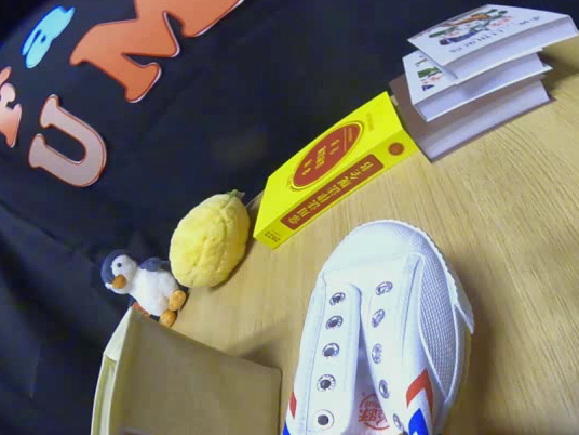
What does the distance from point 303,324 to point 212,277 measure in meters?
0.282

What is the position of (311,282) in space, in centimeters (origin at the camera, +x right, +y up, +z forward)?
(2.4, -8.3, 39.3)

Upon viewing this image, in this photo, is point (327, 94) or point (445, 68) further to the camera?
point (327, 94)

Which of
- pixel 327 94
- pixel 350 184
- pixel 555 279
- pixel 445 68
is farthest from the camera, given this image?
pixel 327 94

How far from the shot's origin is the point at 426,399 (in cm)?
10.8

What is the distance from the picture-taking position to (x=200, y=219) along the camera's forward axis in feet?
1.918

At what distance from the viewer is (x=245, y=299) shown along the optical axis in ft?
1.668

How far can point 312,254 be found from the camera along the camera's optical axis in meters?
0.431

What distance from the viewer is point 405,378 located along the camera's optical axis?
0.117m

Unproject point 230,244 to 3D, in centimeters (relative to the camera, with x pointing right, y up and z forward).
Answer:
(-9.9, -4.6, 58.9)

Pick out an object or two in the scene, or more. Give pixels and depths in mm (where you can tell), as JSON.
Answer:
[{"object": "small penguin toy", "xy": [145, 285], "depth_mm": 752}, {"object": "yellow plush", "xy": [210, 239], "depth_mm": 573}, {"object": "white shoe", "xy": [377, 344]}, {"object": "yellow book", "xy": [334, 173], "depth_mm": 440}]

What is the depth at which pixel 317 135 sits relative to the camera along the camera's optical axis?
760mm

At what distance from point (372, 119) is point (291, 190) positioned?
0.160 metres

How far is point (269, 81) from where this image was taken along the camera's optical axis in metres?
0.689

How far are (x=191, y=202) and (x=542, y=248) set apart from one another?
0.890m

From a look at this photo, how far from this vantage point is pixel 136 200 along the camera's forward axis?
0.986 meters

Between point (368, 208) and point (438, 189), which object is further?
point (368, 208)

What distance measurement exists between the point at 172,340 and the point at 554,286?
305 millimetres
